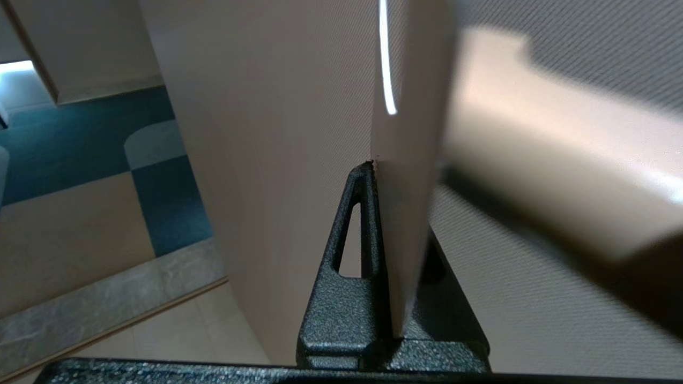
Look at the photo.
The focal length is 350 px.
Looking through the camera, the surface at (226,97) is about 40.0 cm away.
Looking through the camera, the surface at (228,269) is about 100.7 cm away.
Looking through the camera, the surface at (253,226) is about 51.5 cm away.
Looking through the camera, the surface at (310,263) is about 37.2 cm away.
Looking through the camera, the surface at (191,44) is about 44.2 cm away.
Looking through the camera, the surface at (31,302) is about 117.8 cm away.
